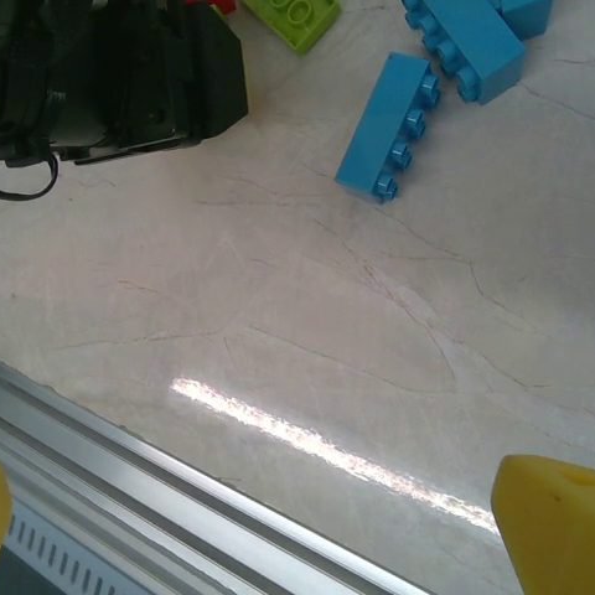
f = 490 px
A vertical line sweeps across the photo from left to right. Which does it reach last, the light blue brick at pixel [404, 93] or the lime green brick at pixel [300, 21]? The light blue brick
When swapping the lime green brick at pixel [300, 21] and the light blue brick at pixel [404, 93], which object travels toward the right of the frame: the light blue brick at pixel [404, 93] or the lime green brick at pixel [300, 21]? The lime green brick
